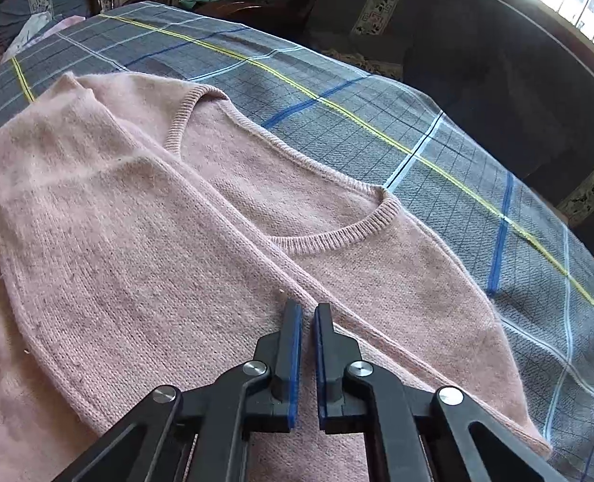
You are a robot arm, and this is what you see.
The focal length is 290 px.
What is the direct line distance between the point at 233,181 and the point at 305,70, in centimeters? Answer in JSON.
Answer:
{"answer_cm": 20.2}
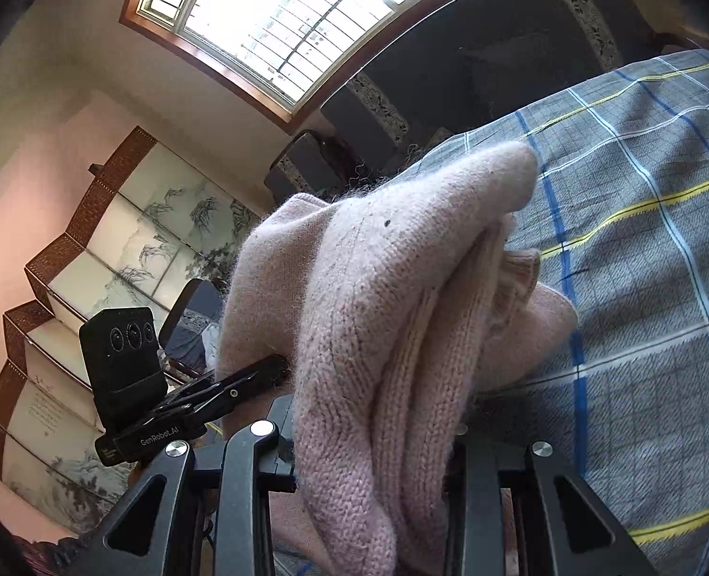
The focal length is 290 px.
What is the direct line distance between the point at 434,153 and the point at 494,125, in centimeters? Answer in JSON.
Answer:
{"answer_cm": 12.6}
